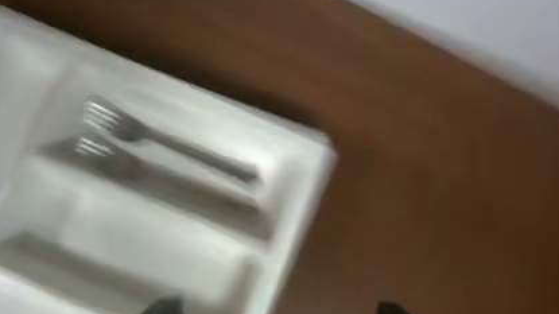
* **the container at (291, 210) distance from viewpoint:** 0.405 m
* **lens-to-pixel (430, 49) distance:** 0.509 m
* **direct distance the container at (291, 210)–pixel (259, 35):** 0.211 m
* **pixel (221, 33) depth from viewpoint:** 0.493 m
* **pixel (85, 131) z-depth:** 0.435 m
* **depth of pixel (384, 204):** 0.458 m
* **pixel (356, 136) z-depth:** 0.474 m
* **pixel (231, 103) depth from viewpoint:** 0.420 m
